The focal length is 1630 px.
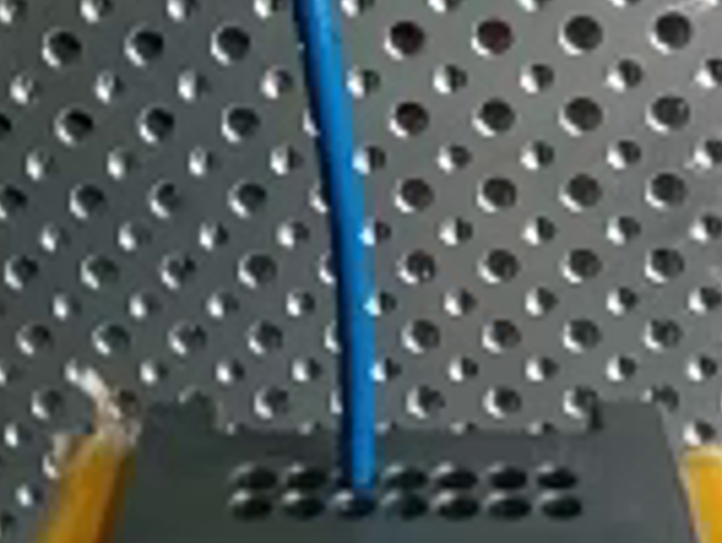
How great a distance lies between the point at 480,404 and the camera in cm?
42.1

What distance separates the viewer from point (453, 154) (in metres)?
0.391

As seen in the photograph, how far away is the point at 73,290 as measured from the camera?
41.4 cm

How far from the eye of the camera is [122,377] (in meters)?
0.426

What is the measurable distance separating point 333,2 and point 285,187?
0.049 metres

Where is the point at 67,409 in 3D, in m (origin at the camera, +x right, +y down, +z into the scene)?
(-0.078, 0.037, 0.434)

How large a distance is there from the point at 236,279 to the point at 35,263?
2.00 inches

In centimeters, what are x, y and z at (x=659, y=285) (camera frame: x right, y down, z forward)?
(7.3, 0.3, 39.9)

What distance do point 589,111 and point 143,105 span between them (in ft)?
0.344

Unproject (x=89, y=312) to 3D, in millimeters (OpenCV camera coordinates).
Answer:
(-69, 10, 417)

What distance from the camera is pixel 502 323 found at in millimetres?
412

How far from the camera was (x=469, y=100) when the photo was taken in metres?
0.378

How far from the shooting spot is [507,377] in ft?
1.365

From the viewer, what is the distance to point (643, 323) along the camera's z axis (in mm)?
405

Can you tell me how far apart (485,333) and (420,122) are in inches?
2.38

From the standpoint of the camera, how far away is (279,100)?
1.251ft
